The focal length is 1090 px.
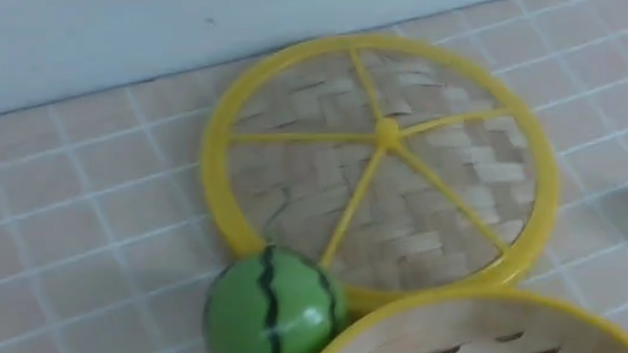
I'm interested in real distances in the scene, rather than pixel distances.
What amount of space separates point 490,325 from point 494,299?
1.7cm

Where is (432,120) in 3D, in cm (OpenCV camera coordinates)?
(7.8, -3.7, 71.3)

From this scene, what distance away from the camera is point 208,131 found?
69.0 cm

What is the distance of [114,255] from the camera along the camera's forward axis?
2.173ft

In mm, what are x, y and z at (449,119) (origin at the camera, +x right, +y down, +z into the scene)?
(89, -38, 711)

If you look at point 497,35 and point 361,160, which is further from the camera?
point 497,35

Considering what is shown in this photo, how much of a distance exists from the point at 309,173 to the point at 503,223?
124 mm

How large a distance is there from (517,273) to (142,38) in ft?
0.919

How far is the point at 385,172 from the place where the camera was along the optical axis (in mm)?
682

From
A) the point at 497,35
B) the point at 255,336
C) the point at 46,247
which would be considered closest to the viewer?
the point at 255,336

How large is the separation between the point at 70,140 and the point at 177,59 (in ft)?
0.287

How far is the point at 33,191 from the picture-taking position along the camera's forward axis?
2.256 ft

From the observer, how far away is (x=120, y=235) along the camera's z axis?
0.671 metres

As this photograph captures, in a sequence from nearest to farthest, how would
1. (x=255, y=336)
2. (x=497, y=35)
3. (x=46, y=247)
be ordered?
1. (x=255, y=336)
2. (x=46, y=247)
3. (x=497, y=35)

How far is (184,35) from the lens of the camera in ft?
2.368

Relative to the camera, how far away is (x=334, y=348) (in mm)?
555

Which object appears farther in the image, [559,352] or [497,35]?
[497,35]

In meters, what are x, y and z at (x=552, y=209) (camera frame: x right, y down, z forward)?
(0.149, 0.021, 0.672)

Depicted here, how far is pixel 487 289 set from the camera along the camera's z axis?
0.578 metres

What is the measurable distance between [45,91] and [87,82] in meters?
0.027

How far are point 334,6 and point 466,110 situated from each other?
0.117 m

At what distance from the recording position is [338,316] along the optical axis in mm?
582
